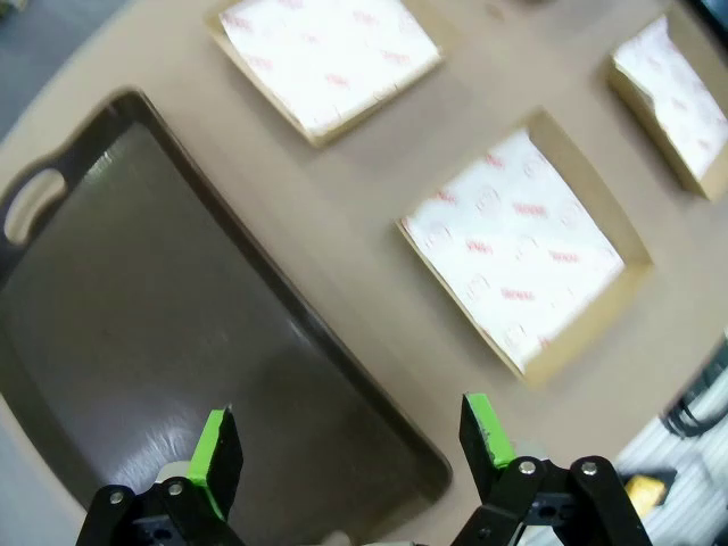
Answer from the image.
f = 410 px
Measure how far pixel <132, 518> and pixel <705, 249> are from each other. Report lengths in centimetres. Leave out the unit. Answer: 42.1
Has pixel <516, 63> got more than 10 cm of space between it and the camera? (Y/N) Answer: Y
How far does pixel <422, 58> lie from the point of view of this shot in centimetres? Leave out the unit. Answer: 26.7
